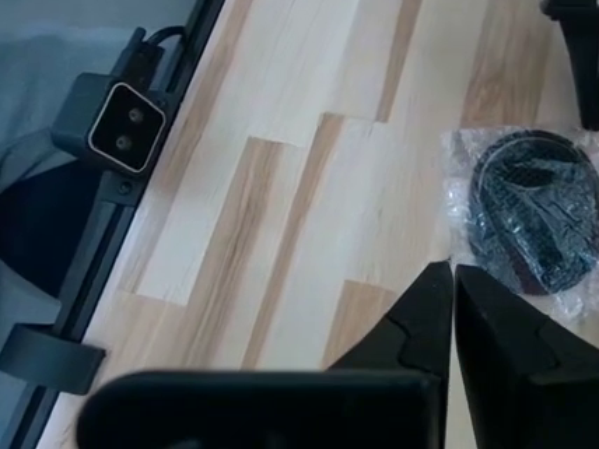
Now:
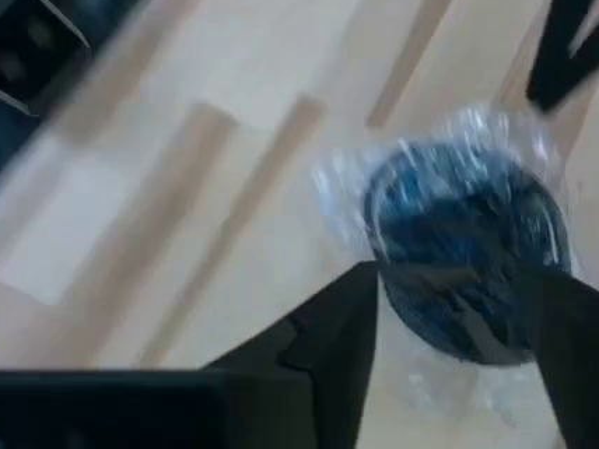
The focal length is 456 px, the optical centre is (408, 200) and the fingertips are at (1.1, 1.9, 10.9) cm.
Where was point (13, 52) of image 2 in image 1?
[121, 132]
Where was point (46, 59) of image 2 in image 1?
[142, 132]
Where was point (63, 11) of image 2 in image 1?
[145, 95]
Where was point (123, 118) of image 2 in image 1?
[198, 163]
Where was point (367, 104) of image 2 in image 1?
[373, 107]
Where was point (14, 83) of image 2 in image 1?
[126, 154]
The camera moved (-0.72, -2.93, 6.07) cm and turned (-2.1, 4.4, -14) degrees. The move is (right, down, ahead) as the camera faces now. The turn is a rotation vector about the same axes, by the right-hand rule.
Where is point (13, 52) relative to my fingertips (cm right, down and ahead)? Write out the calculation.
In image 1: (121, 132)
Lens distortion: small
Corrected for the turn = (121, 132) rotated by (2.1, -4.4, 14) degrees = (96, 35)
Shift in x = 96 - 13 = 83 px
Pixels from centre = 96 - 408 = -312 px
Depth = (focal length * move right - pixels from centre * move ahead) / shift = (456 * (-0.72) - (-312) * 6.07) / 83 = (-328.32 - (-1893.84)) / 83 = 1565.52 / 83 = 18.9 cm
Right of the camera: about -16.6 cm
Down from the camera: about -6.2 cm
Offset = (right, down, depth) - fingertips = (-16.6, -6.2, 18.9) - (1.1, 1.9, 10.9) = (-17.7, -8.1, 8.0) cm
Between the fingers? no
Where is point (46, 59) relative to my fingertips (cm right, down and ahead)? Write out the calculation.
In image 1: (142, 132)
Lens distortion: small
Corrected for the turn = (142, 132) rotated by (2.1, -4.4, 14) degrees = (119, 41)
Shift in x = 119 - 46 = 73 px
Pixels from centre = 119 - 408 = -289 px
Depth = (focal length * move right - pixels from centre * move ahead) / shift = (456 * (-0.72) - (-289) * 6.07) / 73 = (-328.32 - (-1754.23)) / 73 = 1425.91 / 73 = 19.5 cm
Right of the camera: about -15.7 cm
Down from the camera: about -6.1 cm
Offset = (right, down, depth) - fingertips = (-15.7, -6.1, 19.5) - (1.1, 1.9, 10.9) = (-16.8, -8.0, 8.6) cm
Between the fingers? no
